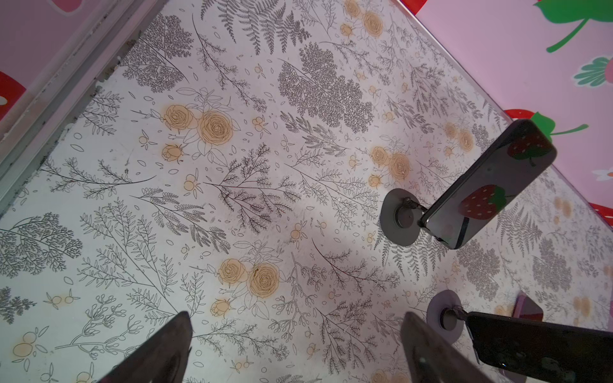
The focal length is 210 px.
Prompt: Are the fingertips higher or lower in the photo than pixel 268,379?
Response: higher

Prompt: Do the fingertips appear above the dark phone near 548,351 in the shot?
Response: yes

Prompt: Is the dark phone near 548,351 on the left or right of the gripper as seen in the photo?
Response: right

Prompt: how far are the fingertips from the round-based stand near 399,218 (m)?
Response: 0.276

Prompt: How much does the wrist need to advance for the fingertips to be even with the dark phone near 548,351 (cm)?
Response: 8.0

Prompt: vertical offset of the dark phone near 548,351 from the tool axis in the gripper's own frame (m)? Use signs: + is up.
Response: -0.165

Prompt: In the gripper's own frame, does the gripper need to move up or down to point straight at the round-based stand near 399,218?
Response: down

